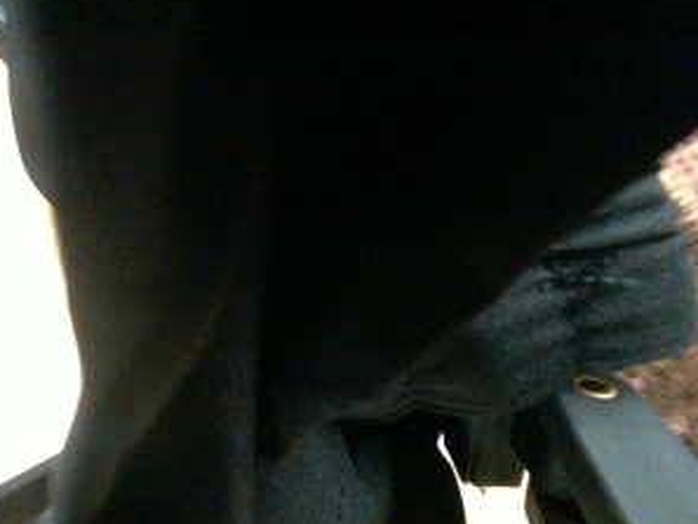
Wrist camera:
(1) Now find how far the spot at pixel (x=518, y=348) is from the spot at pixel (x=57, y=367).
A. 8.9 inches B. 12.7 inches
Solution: A.
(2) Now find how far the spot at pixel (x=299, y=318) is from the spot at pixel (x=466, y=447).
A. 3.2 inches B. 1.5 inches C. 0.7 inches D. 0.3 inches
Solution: B.
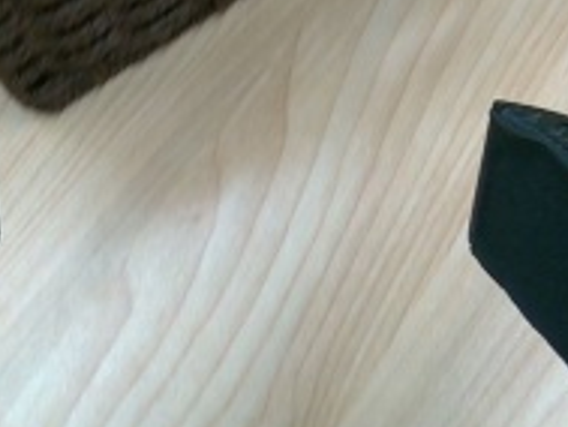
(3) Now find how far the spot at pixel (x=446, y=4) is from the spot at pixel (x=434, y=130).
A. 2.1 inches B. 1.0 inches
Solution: A.
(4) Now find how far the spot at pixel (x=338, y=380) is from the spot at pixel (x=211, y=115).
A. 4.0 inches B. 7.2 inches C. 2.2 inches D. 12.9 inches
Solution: A.
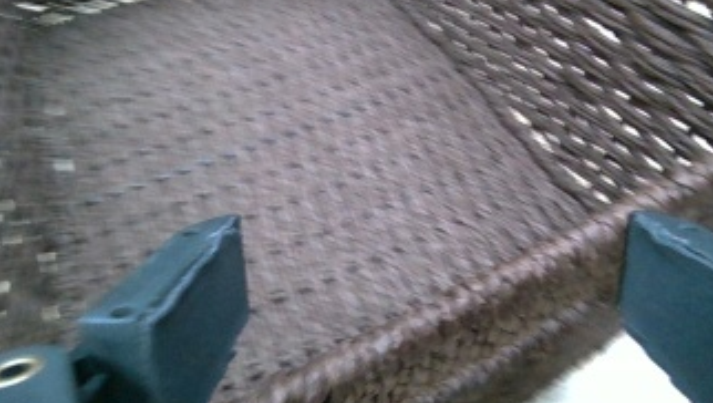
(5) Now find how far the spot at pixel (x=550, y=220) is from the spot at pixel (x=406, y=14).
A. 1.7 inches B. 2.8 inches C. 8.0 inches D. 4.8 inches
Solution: C.
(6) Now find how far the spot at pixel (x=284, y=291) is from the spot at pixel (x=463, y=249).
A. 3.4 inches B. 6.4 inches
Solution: A.
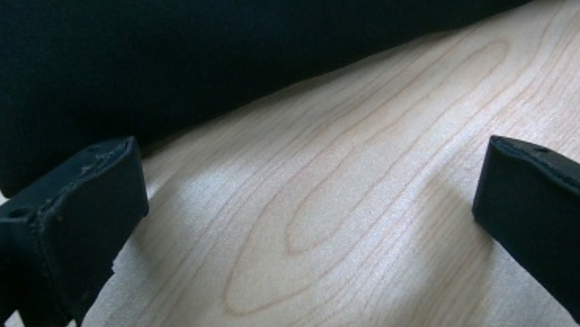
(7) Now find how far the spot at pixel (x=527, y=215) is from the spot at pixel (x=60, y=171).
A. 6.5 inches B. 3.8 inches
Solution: B.
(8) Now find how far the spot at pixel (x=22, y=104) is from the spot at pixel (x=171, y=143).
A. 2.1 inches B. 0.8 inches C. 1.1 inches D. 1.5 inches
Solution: D.
